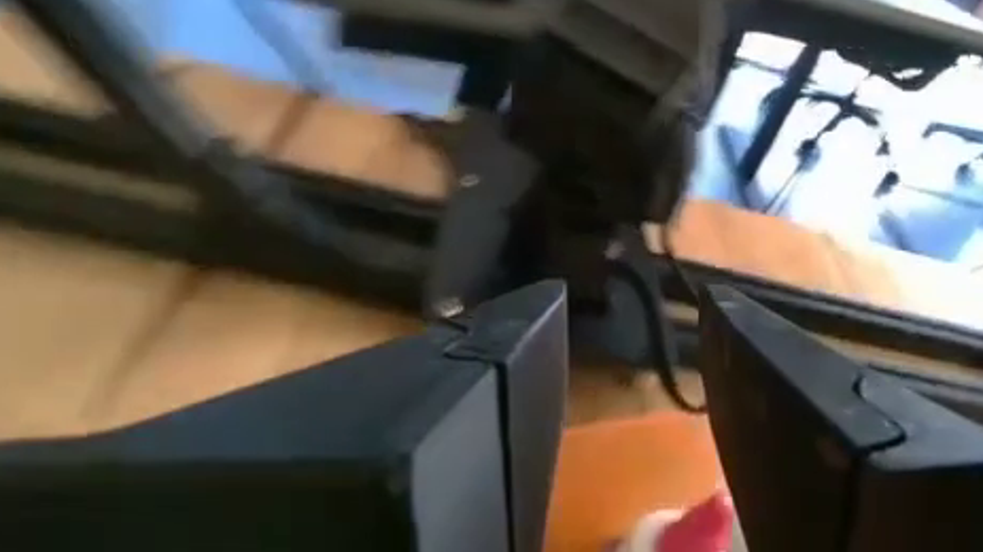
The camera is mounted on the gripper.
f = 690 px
How much should the claw move across and up or down to aim at the red-topped bottle seen at (680, 542)?
Answer:
1.4 centimetres right, then 8.3 centimetres down.
What depth would a depth sensor at the camera report for the red-topped bottle seen at (680, 542)?
Answer:
About 16.7 centimetres.
